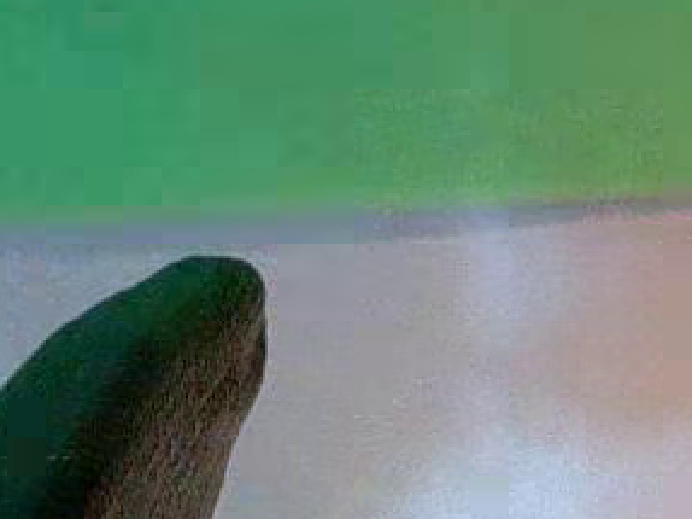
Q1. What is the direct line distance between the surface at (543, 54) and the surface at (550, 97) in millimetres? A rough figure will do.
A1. approx. 17 mm

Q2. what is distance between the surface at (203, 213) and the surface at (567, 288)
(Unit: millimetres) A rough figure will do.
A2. approx. 136 mm

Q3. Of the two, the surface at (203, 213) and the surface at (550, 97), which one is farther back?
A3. the surface at (203, 213)

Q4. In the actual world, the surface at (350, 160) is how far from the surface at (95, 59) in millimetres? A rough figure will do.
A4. approx. 84 mm

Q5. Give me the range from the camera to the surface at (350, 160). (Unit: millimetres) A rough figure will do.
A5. approx. 326 mm

